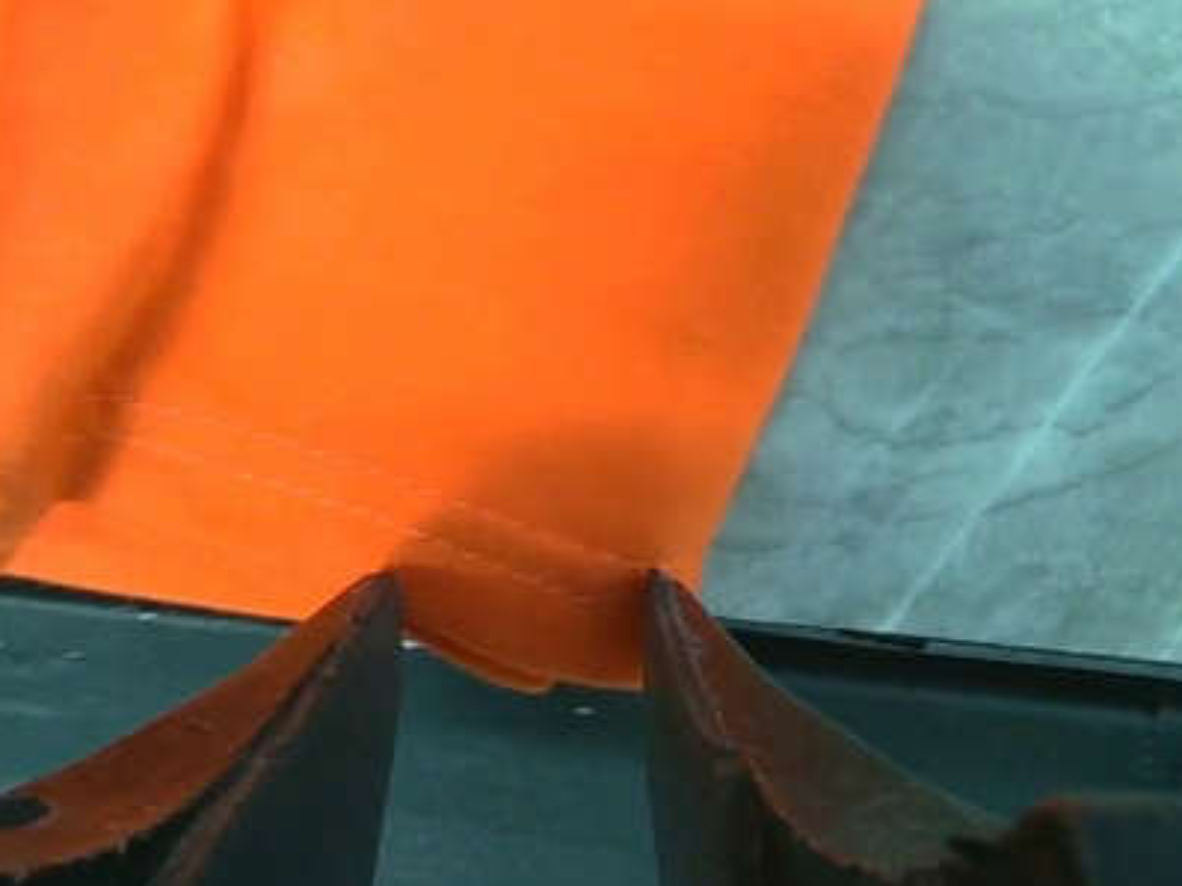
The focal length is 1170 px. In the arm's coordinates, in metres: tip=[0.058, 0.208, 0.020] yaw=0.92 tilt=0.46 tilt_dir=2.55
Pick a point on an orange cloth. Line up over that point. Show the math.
Orange cloth: at (223, 185)
Where the gripper would land: (522, 585)
Gap right in the image ~ -0.033 m
Gap up in the image ~ 0.053 m
Image right, in the arm's axes = (cos(yaw), sin(yaw)) = (cos(0.92), sin(0.92)) = (0.606, 0.796)
Image up, in the arm's axes = (-sin(yaw), cos(yaw)) = (-0.796, 0.606)
Move = gap right * image right + gap up * image up = -0.033 * (0.606, 0.796) + 0.053 * (-0.796, 0.606) = (-0.062, 0.006) m
New position = tip + move = (0.058, 0.208) + (-0.062, 0.006) = (-0.004, 0.214) m
Length of the move = sqrt((-0.062)**2 + 0.006**2) = 0.062 m
Lined up before moving (within 0.02 m)? 0.062 >= 0.02, so no
